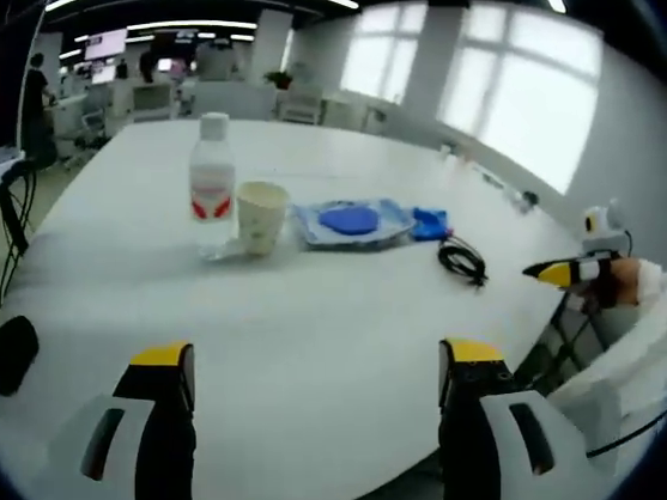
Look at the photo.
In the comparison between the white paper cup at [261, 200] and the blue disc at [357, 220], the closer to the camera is the white paper cup.
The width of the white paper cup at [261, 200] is 5.6 cm.
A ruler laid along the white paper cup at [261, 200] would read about 9.8 cm.
